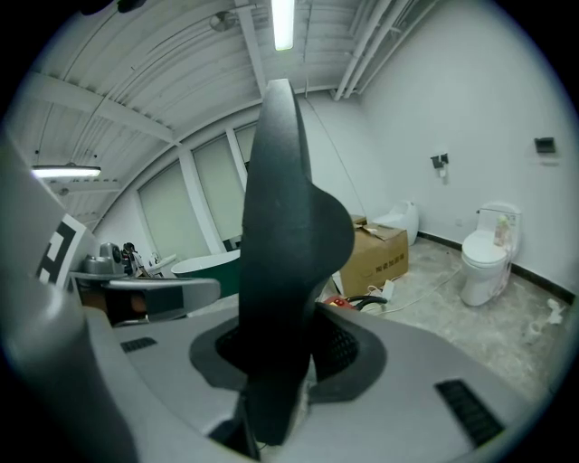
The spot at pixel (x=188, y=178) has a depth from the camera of 1.94 m.
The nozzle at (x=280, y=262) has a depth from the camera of 0.06 m.
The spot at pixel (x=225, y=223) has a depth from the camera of 2.26 m.
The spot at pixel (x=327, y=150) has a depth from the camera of 1.90 m.
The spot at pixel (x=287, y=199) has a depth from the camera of 0.06 m.
